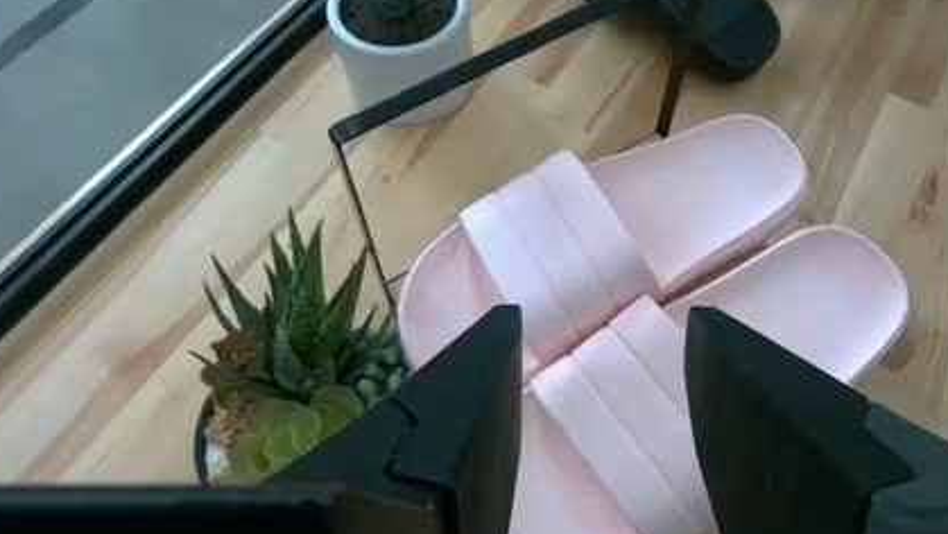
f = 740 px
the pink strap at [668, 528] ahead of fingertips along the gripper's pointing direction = 0.156 metres.
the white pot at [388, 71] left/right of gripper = Left.
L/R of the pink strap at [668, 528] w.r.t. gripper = Right.
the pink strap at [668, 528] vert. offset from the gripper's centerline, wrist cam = 0.181 metres down.
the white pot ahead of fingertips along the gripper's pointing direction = 0.391 metres.
